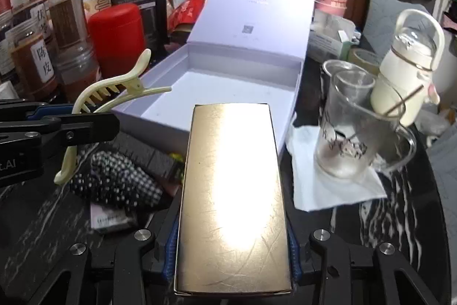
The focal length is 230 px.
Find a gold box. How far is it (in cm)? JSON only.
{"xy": [232, 236], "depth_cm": 8.5}
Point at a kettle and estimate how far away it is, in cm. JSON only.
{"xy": [407, 66], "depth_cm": 25.0}
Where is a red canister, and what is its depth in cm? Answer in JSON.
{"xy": [115, 28], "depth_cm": 30.9}
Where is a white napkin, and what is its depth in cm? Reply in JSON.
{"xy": [317, 191], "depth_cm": 23.6}
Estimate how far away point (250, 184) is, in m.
0.102
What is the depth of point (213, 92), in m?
0.376
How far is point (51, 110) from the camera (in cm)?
11.5
